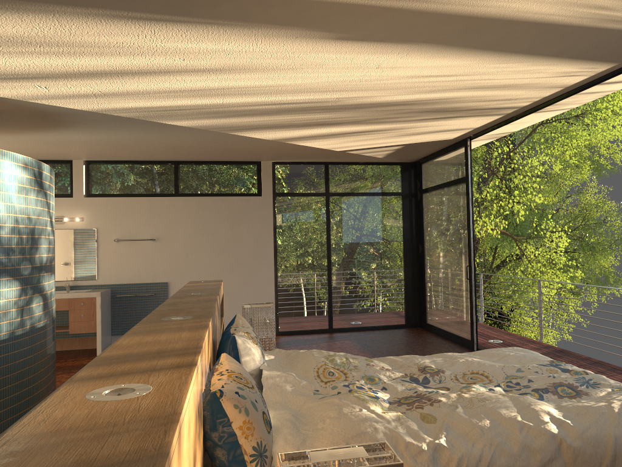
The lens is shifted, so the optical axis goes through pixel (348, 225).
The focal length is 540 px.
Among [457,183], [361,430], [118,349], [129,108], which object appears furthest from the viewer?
[457,183]

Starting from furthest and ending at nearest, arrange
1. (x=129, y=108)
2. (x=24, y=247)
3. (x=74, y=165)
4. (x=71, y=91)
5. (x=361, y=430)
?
(x=74, y=165), (x=129, y=108), (x=24, y=247), (x=71, y=91), (x=361, y=430)

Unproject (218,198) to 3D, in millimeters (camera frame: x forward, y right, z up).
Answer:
(7419, -1791, 372)

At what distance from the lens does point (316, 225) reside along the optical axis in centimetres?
780

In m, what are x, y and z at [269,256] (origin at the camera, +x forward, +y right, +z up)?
(7.54, -1.10, -0.43)

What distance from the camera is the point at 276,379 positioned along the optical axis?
8.20 feet

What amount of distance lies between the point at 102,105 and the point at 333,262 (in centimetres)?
552

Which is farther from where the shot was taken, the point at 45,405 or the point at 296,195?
the point at 296,195

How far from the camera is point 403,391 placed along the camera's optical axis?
2496mm

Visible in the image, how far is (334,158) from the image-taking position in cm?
691

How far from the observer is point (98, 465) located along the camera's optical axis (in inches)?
31.8

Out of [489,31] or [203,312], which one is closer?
[489,31]

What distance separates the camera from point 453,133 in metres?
5.71

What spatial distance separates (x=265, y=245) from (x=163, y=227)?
1.40 meters

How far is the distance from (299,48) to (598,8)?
1.34 metres

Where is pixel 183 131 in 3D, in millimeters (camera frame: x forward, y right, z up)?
(3474, -1070, 610)

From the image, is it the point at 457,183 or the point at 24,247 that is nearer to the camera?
the point at 24,247

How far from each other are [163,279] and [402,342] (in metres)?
3.30

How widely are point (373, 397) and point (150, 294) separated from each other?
564 cm

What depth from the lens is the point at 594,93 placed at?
15.7 feet

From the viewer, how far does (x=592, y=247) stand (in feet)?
55.6

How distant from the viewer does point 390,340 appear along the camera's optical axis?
708 centimetres

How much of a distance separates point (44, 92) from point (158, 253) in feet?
17.4
